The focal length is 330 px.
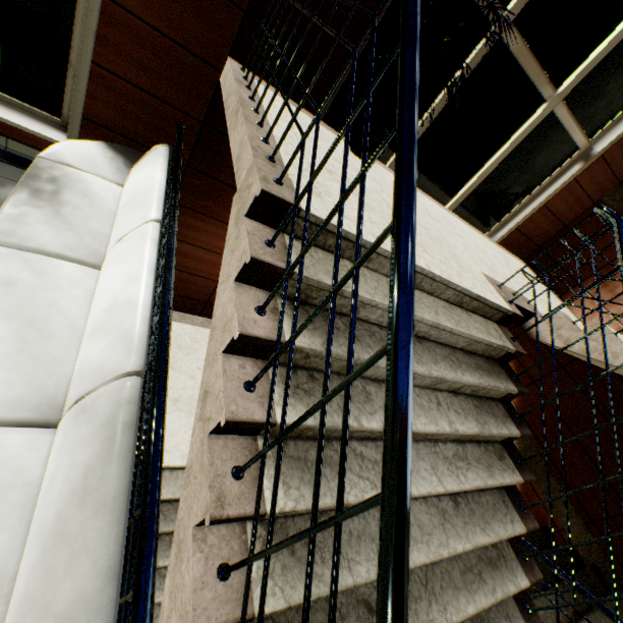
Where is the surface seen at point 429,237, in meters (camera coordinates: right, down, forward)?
(1.04, -0.65, 2.88)

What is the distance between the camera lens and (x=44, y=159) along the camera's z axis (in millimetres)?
2488

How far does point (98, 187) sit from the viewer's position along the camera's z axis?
8.41ft

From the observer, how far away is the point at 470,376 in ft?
7.68

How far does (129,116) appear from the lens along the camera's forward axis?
3.19 meters

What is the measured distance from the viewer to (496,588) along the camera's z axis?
213cm

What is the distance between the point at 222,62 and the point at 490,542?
4412 millimetres

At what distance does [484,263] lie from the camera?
3.65 m

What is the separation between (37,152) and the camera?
3.22 m

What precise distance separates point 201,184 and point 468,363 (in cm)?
342

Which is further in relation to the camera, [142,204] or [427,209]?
[427,209]

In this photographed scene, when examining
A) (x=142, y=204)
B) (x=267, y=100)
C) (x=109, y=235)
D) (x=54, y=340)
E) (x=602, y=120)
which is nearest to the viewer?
(x=54, y=340)

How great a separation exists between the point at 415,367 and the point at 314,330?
746mm

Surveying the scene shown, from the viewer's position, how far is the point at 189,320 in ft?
17.5

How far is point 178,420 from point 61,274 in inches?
109

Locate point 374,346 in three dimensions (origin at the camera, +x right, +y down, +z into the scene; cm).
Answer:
(36, 20, 185)

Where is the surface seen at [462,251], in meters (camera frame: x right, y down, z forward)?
(1.55, -0.61, 3.35)

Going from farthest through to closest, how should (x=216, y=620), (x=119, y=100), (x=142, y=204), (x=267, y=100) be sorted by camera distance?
(x=119, y=100) > (x=267, y=100) > (x=142, y=204) > (x=216, y=620)

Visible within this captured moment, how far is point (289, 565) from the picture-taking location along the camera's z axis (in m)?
1.36

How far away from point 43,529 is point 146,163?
2.43m

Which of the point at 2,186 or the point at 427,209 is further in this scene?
the point at 427,209

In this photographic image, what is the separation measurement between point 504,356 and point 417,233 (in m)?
1.34

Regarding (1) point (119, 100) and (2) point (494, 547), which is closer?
(2) point (494, 547)
